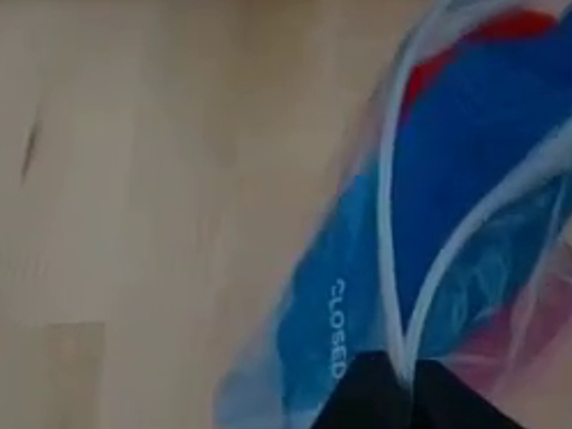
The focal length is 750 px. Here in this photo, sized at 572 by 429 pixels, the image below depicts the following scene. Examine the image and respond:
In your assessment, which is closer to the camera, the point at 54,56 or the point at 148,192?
the point at 148,192

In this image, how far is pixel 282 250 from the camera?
0.28 meters

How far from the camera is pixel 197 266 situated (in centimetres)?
28.1

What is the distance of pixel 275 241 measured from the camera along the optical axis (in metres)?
0.28

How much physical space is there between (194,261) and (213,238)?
0.038 ft

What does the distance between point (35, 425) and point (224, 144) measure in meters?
0.13

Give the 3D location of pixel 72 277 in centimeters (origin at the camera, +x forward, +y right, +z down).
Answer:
(28.3, -7.9, 2.4)

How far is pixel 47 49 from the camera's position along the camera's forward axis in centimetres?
34.8

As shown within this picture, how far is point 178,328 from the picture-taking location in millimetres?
268

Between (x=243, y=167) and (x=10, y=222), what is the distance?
93mm

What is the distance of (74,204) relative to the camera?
301mm

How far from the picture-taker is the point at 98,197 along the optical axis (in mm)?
301

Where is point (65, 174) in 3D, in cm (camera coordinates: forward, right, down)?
(30.9, -8.8, -1.6)

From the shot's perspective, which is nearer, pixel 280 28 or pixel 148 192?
pixel 148 192

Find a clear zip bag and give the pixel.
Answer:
[457, 224]

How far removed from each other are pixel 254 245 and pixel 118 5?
5.80 inches

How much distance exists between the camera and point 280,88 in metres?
0.33

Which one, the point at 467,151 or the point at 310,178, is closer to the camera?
the point at 467,151
